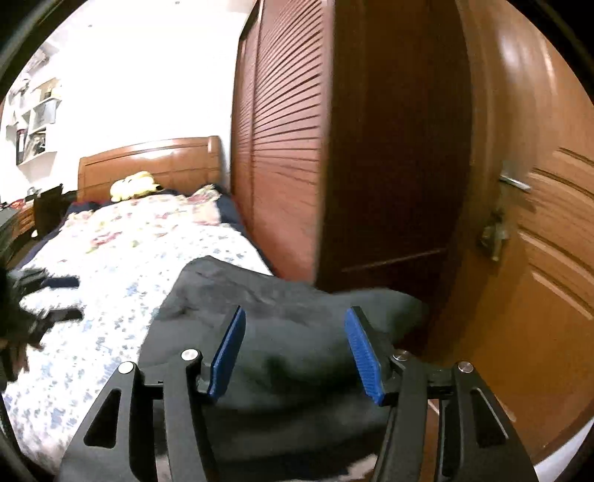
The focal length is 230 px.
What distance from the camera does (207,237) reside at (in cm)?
78.0

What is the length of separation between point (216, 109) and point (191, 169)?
0.637m

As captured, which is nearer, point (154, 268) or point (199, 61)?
point (154, 268)

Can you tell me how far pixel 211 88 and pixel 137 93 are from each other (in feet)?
2.462

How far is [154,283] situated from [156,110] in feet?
6.351

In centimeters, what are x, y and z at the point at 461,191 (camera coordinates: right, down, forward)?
(54.0, -19.5, 60.9)

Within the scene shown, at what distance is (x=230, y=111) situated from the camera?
1.867 meters

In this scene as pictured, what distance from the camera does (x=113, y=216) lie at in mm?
1258

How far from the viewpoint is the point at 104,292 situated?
50.6 cm

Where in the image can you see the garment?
(289, 326)

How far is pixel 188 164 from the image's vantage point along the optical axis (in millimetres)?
1827

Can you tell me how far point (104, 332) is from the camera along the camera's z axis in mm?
369

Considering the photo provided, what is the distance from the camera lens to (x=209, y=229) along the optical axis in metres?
0.830

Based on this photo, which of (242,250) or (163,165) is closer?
(242,250)

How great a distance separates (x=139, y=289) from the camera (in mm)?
537

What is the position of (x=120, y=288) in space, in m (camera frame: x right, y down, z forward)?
(-0.511, 0.107, 0.533)

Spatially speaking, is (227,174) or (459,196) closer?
(459,196)

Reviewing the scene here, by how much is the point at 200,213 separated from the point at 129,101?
61.83 inches
